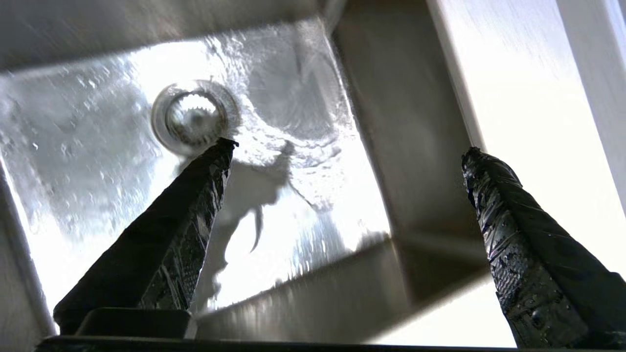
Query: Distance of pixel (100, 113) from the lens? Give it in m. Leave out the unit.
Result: 0.402
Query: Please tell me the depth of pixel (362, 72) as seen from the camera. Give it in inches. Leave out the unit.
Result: 17.6
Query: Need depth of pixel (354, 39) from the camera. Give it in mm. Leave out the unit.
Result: 437
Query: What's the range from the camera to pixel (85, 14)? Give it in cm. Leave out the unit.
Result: 32.1
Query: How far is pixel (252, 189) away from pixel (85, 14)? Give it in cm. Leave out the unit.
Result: 27.0
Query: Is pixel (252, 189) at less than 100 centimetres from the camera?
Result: Yes.
